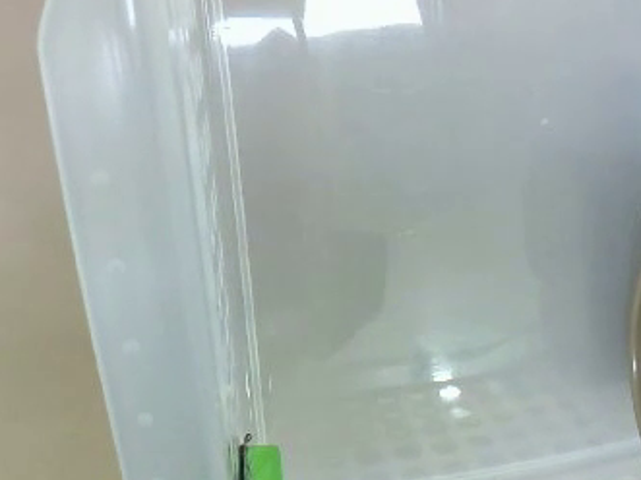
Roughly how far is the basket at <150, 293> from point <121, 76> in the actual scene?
~0.025 m

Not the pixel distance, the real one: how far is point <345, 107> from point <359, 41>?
~0.018 m

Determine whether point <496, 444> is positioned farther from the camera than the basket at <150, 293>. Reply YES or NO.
YES

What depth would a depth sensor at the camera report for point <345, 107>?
~0.186 m

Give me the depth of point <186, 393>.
~0.083 m

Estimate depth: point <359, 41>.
~0.180 m

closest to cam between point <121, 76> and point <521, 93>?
Point <121, 76>

